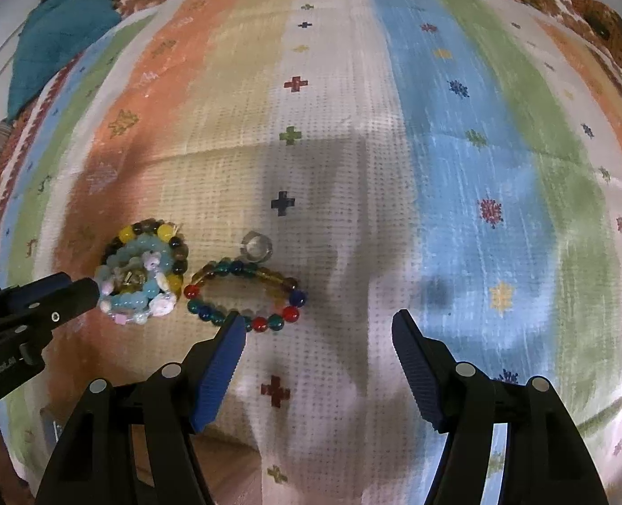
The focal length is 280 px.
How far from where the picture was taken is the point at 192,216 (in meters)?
0.180

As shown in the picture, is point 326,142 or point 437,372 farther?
point 326,142

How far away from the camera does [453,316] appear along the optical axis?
0.467 feet

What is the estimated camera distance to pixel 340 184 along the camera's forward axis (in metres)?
0.170

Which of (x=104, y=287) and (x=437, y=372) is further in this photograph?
(x=104, y=287)

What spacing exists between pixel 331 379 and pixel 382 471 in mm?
67

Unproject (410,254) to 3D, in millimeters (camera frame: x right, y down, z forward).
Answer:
(58, 1, 154)

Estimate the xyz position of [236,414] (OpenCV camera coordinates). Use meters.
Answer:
(-0.046, 0.098, 0.141)

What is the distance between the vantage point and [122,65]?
0.853 ft

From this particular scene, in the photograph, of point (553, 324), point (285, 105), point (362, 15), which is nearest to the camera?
point (553, 324)

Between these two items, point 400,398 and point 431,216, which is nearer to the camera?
point 400,398

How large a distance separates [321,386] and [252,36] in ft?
1.107

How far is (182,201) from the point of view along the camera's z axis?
0.184 meters

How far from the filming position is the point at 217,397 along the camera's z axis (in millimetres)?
80

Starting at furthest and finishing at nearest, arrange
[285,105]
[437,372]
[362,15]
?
[362,15] → [285,105] → [437,372]

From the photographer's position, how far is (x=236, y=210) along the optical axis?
0.176 metres

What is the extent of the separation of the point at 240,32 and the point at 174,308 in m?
0.304

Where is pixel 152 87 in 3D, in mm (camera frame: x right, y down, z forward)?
(-180, -183, 229)

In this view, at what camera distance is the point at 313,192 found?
0.171 metres

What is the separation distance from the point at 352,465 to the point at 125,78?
18.16 inches

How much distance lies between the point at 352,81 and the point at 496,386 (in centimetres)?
22.8

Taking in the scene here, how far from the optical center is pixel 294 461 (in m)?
0.127

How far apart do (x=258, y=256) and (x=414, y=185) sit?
0.355 ft
